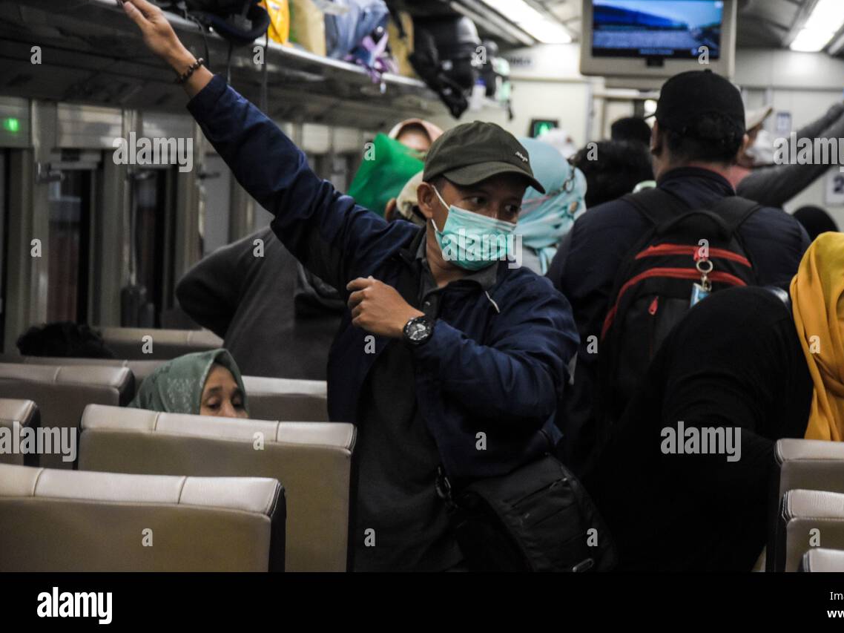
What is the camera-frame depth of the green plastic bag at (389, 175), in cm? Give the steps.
Edges: (405, 145), (356, 203)
True span across the line of sight ≈ 22.4 cm
Span in the image = √((405 - 356)² + (203 - 145)²) = 76 px
Focal length ≈ 1210 px
Depth = focal length · true span / span in the image = 1210 · 22.4 / 76 = 356.6 cm
